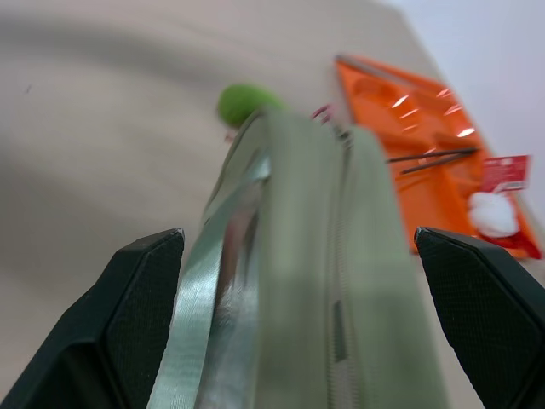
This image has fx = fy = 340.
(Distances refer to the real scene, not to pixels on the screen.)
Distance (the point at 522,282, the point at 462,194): 45 cm
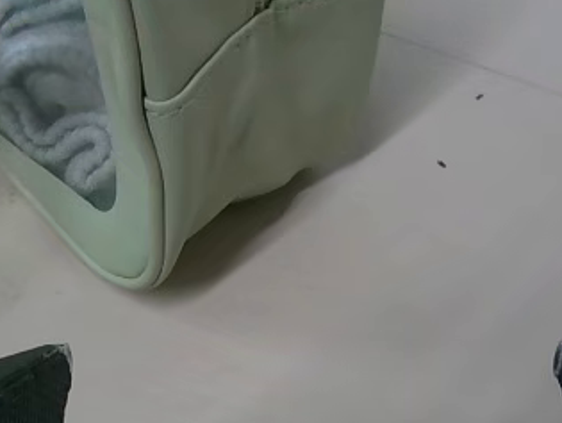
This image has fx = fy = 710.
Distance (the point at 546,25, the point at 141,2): 21 cm
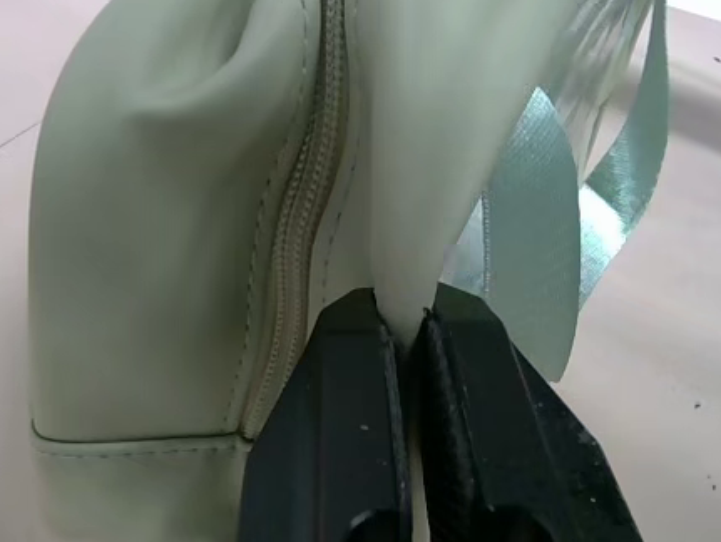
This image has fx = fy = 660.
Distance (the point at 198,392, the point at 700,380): 22 cm
